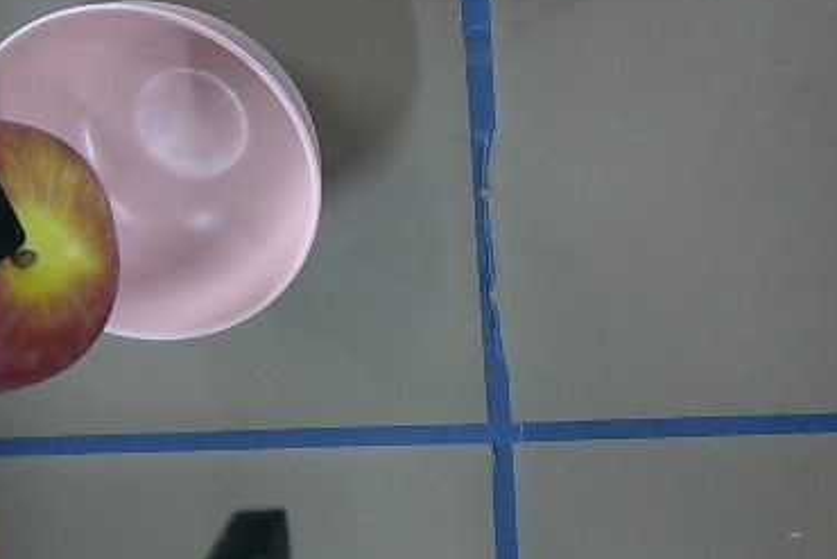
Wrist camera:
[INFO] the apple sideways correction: Left: 0.139 metres
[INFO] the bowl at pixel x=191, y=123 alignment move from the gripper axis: Left: 0.139 metres, up: 0.043 metres
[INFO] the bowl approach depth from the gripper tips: 0.238 metres
